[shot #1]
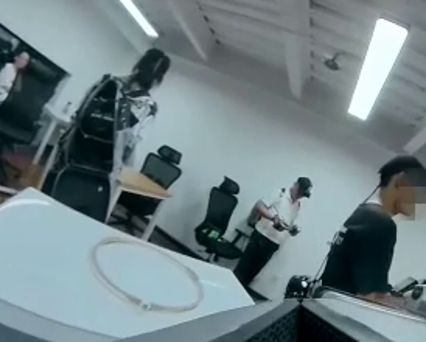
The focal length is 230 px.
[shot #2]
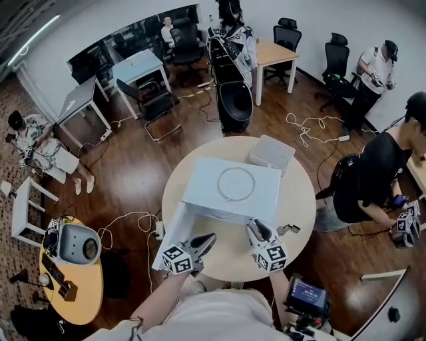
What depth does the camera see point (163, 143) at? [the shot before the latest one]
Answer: 3.80 metres, roughly.
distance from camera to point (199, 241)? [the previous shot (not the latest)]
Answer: About 2.70 metres.
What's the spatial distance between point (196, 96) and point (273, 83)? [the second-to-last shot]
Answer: My estimate is 1.21 metres.
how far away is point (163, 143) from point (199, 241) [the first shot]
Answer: approx 1.74 metres
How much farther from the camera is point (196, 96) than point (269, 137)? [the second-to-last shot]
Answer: Point (196, 96) sits 0.62 metres further back.
